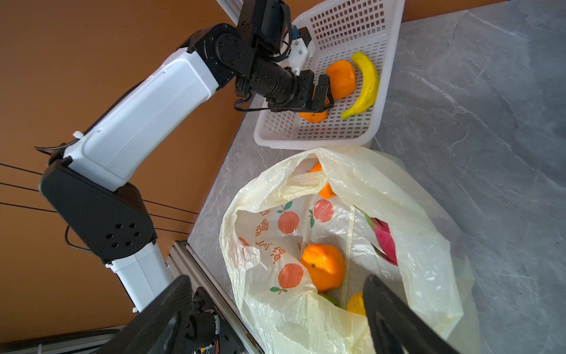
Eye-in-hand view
Q: What depth does the camera see the yellow fruit at (364, 102) at, in meters? Just the number.
A: 0.405
Q: Figure out the distance from the fingertips to the orange at (321, 260). Measure in meters. Just the number.
A: 0.257
Q: Must the end effector translate rightward to align with the yellow fruit at (364, 102)? Yes or no?
A: yes
Q: According to the camera on the gripper, do we move up or down to point at the yellow fruit at (364, 102)?
A: up
